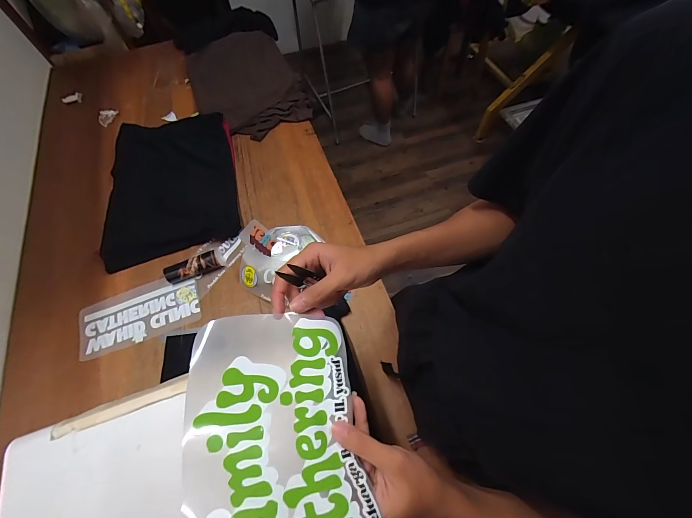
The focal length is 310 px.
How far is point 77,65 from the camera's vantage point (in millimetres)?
1220

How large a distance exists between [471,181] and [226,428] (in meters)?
0.38

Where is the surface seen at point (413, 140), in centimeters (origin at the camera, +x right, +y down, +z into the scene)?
(45.4, -79.4, 207.9)

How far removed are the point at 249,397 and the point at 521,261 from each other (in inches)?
11.93

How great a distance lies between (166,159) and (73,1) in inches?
29.59

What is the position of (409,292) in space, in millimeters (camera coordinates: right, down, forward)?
(125, 66, 616)

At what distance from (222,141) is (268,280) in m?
0.55

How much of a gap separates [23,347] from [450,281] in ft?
3.39

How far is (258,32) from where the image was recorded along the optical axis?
120.9 centimetres

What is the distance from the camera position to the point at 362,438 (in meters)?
0.29

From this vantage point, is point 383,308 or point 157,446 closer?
point 157,446

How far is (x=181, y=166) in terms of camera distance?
3.080 feet

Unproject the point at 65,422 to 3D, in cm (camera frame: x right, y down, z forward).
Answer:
(-45.8, 26.7, 50.8)

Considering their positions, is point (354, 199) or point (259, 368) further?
point (354, 199)

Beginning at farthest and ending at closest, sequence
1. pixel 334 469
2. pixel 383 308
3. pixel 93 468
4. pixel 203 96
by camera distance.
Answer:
pixel 203 96 → pixel 383 308 → pixel 93 468 → pixel 334 469

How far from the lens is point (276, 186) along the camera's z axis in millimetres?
941

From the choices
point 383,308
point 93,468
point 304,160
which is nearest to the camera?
point 93,468

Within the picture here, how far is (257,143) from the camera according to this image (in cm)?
101.8

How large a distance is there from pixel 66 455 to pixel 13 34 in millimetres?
1516

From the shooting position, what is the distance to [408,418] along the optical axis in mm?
646

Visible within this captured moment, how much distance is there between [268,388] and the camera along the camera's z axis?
0.928 ft

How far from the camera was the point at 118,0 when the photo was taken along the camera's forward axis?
46.10 inches

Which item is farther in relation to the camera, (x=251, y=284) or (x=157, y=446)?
(x=251, y=284)
